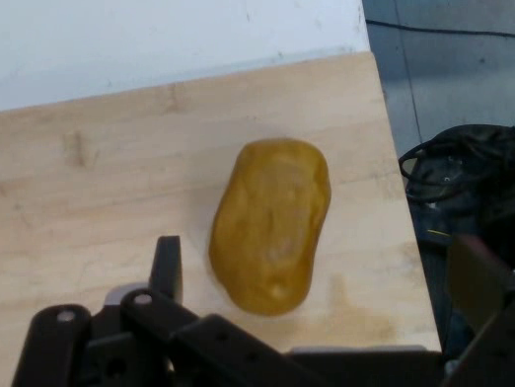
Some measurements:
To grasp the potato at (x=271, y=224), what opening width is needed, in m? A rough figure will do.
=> roughly 0.05 m
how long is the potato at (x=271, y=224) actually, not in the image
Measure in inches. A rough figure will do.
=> roughly 4 in
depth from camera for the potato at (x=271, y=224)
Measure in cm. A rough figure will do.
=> roughly 30 cm
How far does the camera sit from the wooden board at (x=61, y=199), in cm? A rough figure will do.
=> roughly 36 cm
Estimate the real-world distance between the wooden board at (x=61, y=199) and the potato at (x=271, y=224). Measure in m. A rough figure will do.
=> roughly 0.14 m
